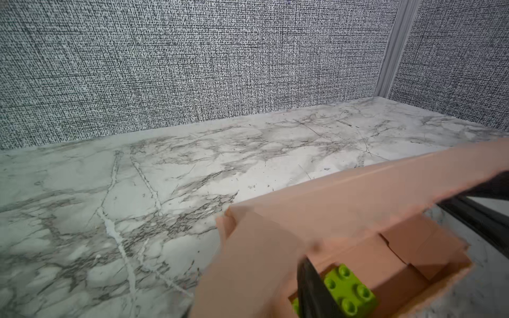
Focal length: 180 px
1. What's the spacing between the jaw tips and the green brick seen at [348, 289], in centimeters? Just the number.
8.5
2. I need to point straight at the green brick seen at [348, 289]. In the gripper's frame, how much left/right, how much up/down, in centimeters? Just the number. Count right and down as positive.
6.5, 5.1
